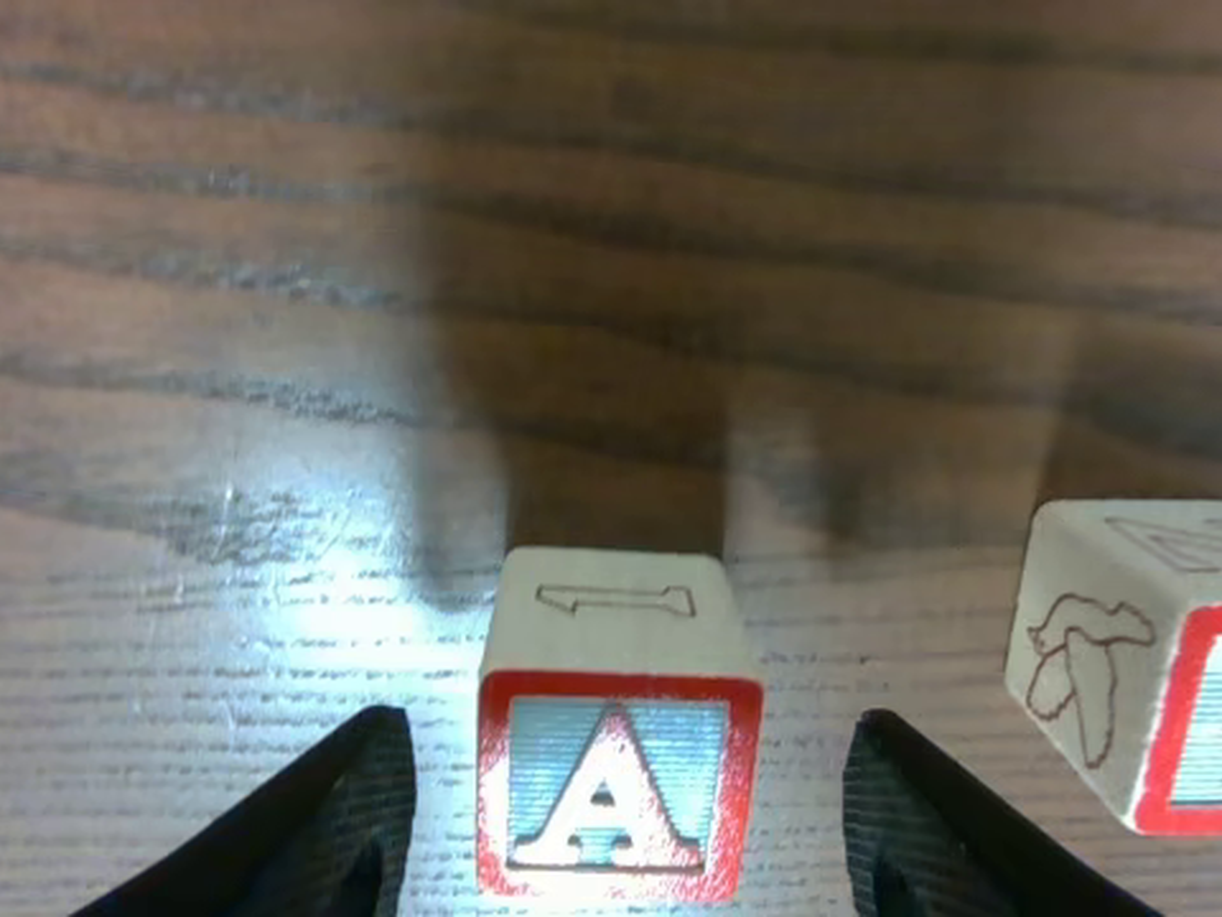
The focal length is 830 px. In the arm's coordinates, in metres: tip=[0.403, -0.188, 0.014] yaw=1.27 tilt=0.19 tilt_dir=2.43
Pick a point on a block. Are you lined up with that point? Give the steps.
Block: pixel (617, 765)
Spot straight below the gripper: (614, 751)
Gap right in the image ≈ -0.001 m
Gap up in the image ≈ 0.005 m
Image right, in the arm's axes = (cos(yaw), sin(yaw)) = (cos(1.27), sin(1.27)) = (0.296, 0.955)
Image up, in the arm's axes = (-sin(yaw), cos(yaw)) = (-0.955, 0.296)
Move = gap right · image right + gap up · image up = -0.001 · (0.296, 0.955) + 0.005 · (-0.955, 0.296) = (-0.005, 0.001) m
New position = tip + move = (0.403, -0.188) + (-0.005, 0.001) = (0.398, -0.187) m
Length of the move = √((-0.005)² + 0.001²) = 0.005 m
Lined up (within 0.02 m)? 0.005 < 0.02, so yes
